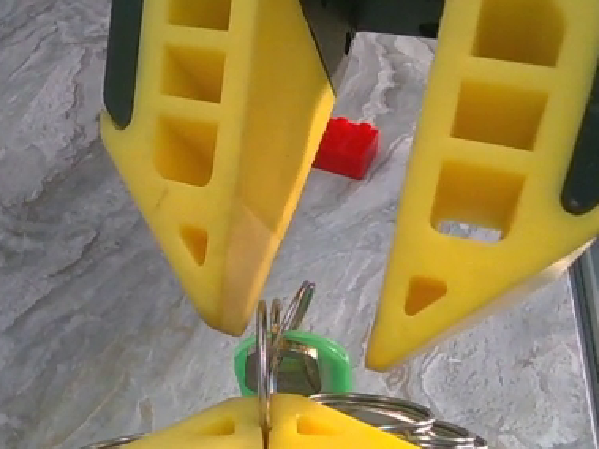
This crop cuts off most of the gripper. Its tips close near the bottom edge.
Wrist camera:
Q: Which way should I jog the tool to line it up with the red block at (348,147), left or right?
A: right
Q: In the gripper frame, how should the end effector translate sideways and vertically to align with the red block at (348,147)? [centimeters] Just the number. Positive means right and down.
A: (5.6, 6.8)
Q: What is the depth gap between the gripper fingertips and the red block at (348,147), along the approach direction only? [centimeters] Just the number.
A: 30.0
